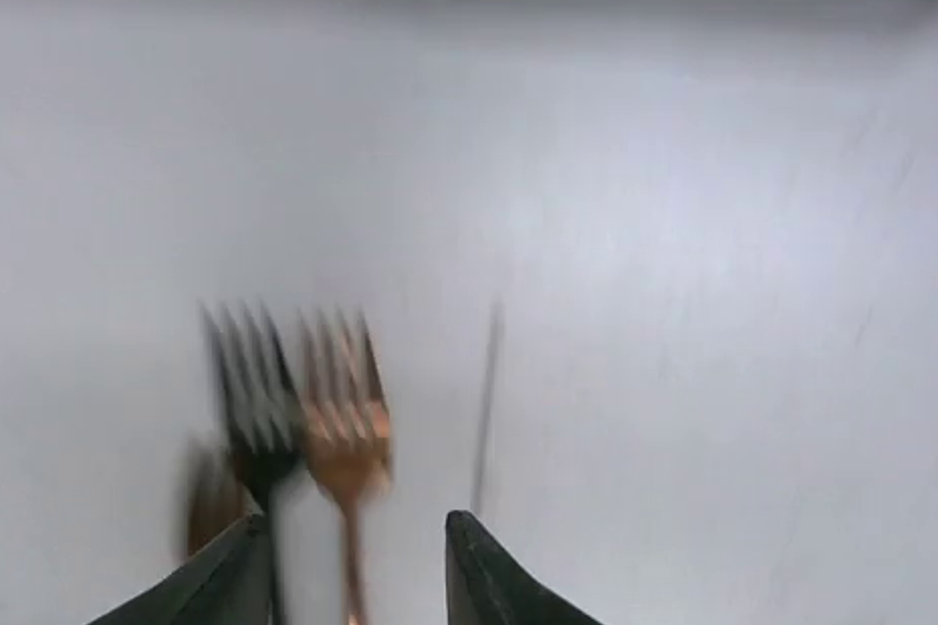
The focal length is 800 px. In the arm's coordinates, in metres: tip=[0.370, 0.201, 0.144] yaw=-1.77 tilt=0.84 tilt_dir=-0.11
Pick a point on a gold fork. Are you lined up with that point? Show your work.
Gold fork: at (347, 416)
Where the gripper would land if lowered vertically: (405, 473)
Error right in the image ≈ -0.017 m
Error up in the image ≈ 0.019 m
Image right, in the arm's axes = (cos(yaw), sin(yaw)) = (cos(-1.77), sin(-1.77)) = (-0.198, -0.980)
Image up, in the arm's axes = (-sin(yaw), cos(yaw)) = (0.980, -0.198)
Move = error right × image right + error up × image up = -0.017 × (-0.198, -0.980) + 0.019 × (0.980, -0.198) = (0.022, 0.013) m
Target = tip + move = (0.370, 0.201) + (0.022, 0.013) = (0.392, 0.214) m
Distance to move = √(0.022² + 0.013²) = 0.026 m
Lined up (within 0.02 m)? 0.026 ≥ 0.02, so no
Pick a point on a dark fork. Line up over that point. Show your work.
Dark fork: at (257, 392)
Where the gripper would land if lowered vertically: (405, 473)
Error right in the image ≈ -0.046 m
Error up in the image ≈ 0.026 m
Image right, in the arm's axes = (cos(yaw), sin(yaw)) = (cos(-1.77), sin(-1.77)) = (-0.198, -0.980)
Image up, in the arm's axes = (-sin(yaw), cos(yaw)) = (0.980, -0.198)
Move = error right × image right + error up × image up = -0.046 × (-0.198, -0.980) + 0.026 × (0.980, -0.198) = (0.035, 0.040) m
Target = tip + move = (0.370, 0.201) + (0.035, 0.040) = (0.405, 0.241) m
Distance to move = √(0.035² + 0.040²) = 0.053 m
Lined up before moving (within 0.02 m)? 0.053 ≥ 0.02, so no
